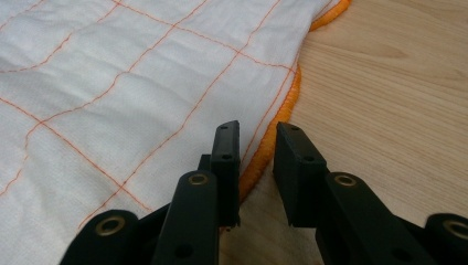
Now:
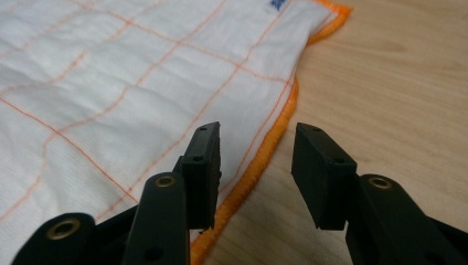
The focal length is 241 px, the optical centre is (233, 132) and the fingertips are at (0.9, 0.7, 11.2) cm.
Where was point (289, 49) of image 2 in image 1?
[292, 34]
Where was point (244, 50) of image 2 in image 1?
[244, 35]
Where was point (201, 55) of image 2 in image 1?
[198, 40]
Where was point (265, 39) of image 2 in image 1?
[266, 23]
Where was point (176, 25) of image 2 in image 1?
[170, 8]
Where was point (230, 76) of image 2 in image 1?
[229, 63]
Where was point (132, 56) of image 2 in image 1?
[123, 40]
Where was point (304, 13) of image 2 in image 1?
out of view
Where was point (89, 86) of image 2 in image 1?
[77, 72]
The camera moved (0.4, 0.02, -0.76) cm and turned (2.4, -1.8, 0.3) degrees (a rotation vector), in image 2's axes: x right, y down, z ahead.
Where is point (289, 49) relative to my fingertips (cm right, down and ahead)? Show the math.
Match in image 1: (292, 34)
Lens distortion: small
With the camera's turn undone = (292, 34) rotated by (-2.4, 1.8, -0.3) degrees = (299, 45)
Shift in x = 299 - 289 = 10 px
Pixels from centre = 299 - 233 = 66 px
Depth = (focal length * move right - pixels from centre * move ahead) / shift = (241 * 0.4 - 66 * (-0.76)) / 10 = (96.4 - (-50.16)) / 10 = 146.56 / 10 = 14.7 cm
Right of the camera = (x - centre x) * depth / focal length = (289 - 233) * 14.7 / 241 = 3.4 cm
Down from the camera = (y - centre y) * depth / focal length = (49 - 132) * 14.7 / 241 = -5.1 cm
From the fingertips = (right, down, depth) - fingertips = (3.4, -5.1, 14.7) - (0.9, 0.7, 11.2) = (2.5, -5.8, 3.5) cm
Would the fingertips close on that exact spot? no
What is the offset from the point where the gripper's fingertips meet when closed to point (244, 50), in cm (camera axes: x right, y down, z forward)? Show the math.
Match in image 1: (244, 35)
Lens distortion: small
With the camera's turn undone = (244, 35) rotated by (-2.4, 1.8, -0.3) degrees = (251, 46)
Shift in x = 251 - 244 = 7 px, too small to triangulate
Depth ≈ 15.0 cm
Right of the camera = (x - centre x) * depth / focal length = (244 - 233) * 15.0 / 241 = 0.7 cm
Down from the camera = (y - centre y) * depth / focal length = (50 - 132) * 15.0 / 241 = -5.1 cm
From the fingertips = (right, down, depth) - fingertips = (0.7, -5.1, 15.0) - (0.9, 0.7, 11.2) = (-0.2, -5.8, 3.8) cm
Would the fingertips close on that exact spot? no
